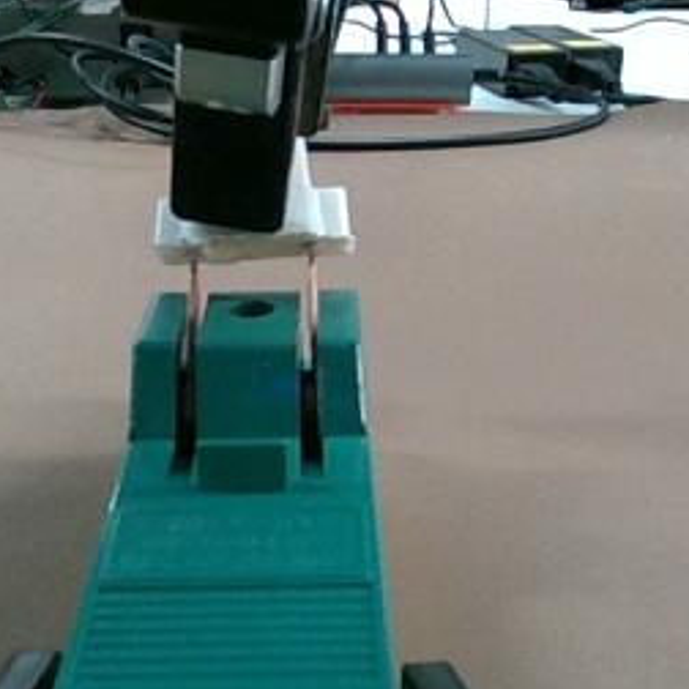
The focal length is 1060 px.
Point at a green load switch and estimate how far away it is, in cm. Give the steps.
Position in the image: (228, 619)
Endpoints: (85, 589), (386, 579)
Span in pixels = √((386 - 85)² + (589 - 579)²) = 301 px
Physical span ≈ 4.2 cm
Depth = focal length × physical span / span in pixels = 1060 × 4.2 / 301 = 14.8 cm
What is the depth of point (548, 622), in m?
0.19
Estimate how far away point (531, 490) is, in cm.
22.9
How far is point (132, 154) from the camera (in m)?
0.53
